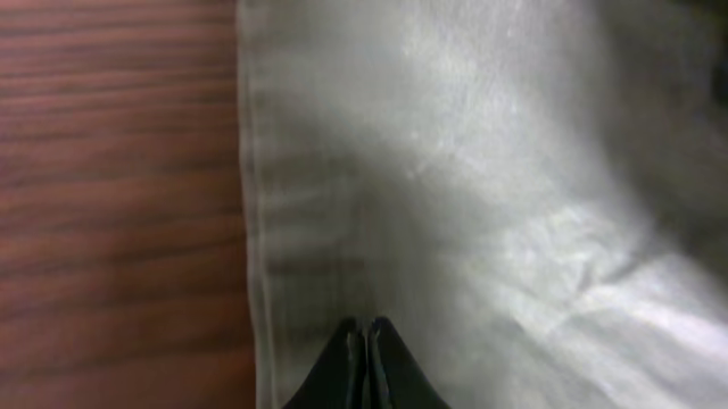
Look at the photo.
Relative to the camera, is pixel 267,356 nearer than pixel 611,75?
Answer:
Yes.
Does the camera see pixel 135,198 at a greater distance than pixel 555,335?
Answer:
No.
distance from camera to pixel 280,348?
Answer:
0.102 metres.
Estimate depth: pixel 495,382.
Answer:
0.120 metres.
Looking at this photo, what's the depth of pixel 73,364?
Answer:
0.089 metres.
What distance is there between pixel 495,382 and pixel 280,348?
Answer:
0.071 metres.
